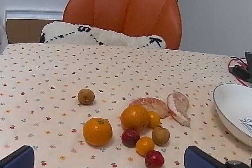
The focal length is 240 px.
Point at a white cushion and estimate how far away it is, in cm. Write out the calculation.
Position in the image: (103, 36)
Edge pixels: (41, 31), (162, 38)
Apparent size = √((162 − 41)² + (38 − 31)²) = 121 px
Actual size ≈ 46.2 cm
Distance from the camera = focal length × actual size ÷ apparent size = 240 × 46.2 ÷ 121 = 91.6 cm
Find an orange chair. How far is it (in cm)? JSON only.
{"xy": [122, 10], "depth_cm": 95.9}
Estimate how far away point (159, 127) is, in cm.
34.2
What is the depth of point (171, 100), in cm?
41.3
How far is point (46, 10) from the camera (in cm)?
169.0
